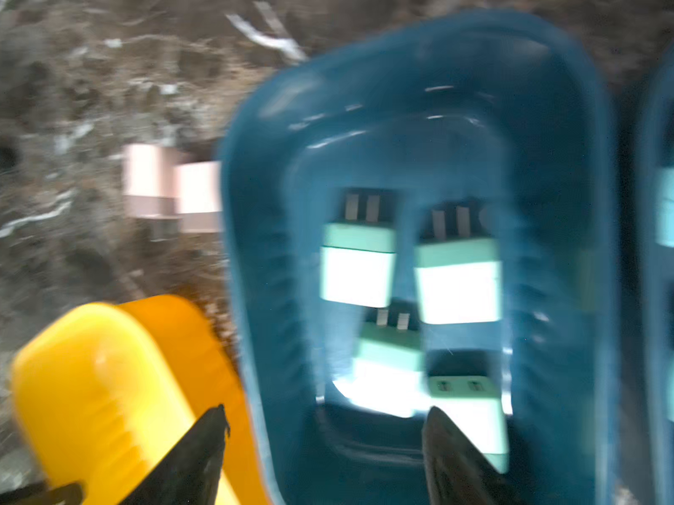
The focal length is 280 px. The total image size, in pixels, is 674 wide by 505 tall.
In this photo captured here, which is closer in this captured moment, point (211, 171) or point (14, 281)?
point (211, 171)

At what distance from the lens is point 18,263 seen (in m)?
0.276

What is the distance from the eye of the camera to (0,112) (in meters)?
0.255

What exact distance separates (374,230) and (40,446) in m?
0.305

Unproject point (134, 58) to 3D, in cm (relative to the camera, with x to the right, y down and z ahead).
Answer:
(-16.1, -14.4, 21.7)

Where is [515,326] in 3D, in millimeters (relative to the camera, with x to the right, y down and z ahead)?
(106, 41, 176)

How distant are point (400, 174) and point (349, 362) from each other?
0.128 meters

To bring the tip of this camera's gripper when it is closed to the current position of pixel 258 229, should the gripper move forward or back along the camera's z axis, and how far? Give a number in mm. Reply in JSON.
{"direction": "forward", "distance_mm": 70}

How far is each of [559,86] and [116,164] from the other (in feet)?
0.986

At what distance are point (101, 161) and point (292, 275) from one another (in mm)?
201

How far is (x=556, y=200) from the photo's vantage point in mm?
135

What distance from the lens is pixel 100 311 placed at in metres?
0.174

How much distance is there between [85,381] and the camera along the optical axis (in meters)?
0.239

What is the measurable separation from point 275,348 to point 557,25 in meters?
0.231

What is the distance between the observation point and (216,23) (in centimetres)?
19.9

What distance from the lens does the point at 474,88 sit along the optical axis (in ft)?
0.488

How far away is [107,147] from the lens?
9.23 inches

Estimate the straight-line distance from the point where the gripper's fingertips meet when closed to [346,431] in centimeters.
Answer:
13.7

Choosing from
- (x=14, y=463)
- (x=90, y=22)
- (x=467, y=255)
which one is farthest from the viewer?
(x=14, y=463)

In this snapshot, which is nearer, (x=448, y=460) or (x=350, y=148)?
(x=448, y=460)

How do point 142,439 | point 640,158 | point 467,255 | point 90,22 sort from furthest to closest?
point 142,439
point 90,22
point 467,255
point 640,158

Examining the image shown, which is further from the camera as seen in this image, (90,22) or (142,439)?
(142,439)

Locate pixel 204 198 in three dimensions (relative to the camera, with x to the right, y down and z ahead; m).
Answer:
(-0.088, -0.033, 0.182)

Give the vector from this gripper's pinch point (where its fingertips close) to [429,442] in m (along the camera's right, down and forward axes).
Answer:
(0.032, 0.000, -0.010)

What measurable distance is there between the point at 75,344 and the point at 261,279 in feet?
0.597

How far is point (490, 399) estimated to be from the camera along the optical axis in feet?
0.550

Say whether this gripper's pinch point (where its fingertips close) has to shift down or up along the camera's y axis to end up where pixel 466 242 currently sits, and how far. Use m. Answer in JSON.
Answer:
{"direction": "up", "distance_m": 0.057}
